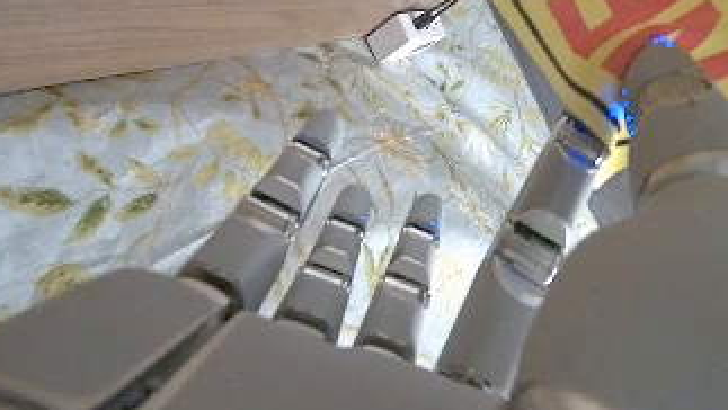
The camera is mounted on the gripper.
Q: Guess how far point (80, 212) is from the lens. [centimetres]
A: 42.8 centimetres.
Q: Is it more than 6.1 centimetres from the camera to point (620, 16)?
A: Yes.
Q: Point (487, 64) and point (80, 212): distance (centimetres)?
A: 82.2 centimetres.
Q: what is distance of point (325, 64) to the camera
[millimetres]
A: 729 millimetres.
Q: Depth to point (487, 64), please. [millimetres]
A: 1032 millimetres.
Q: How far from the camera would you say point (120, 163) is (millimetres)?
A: 459 millimetres.
